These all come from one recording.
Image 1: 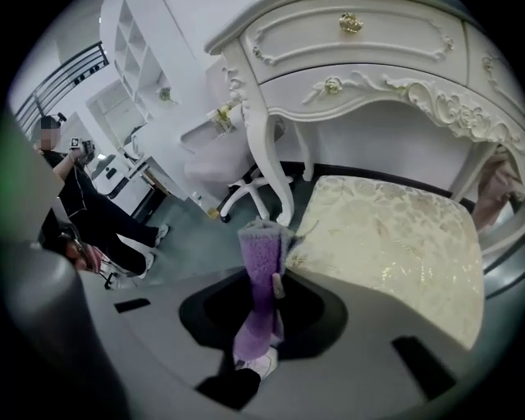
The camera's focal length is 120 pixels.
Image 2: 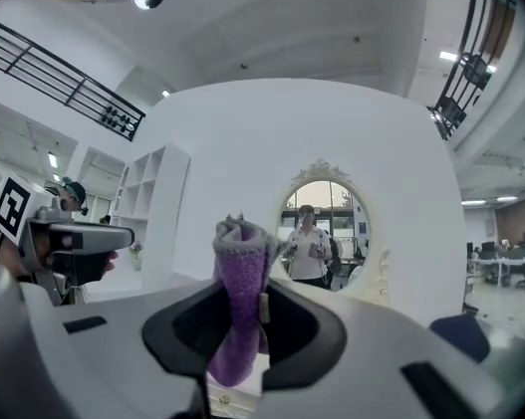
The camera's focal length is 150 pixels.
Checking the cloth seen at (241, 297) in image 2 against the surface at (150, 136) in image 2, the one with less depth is the cloth seen at (241, 297) in image 2.
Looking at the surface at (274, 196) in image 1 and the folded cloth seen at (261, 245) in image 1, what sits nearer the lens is the folded cloth seen at (261, 245) in image 1.
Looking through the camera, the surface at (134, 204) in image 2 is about 49 in away.
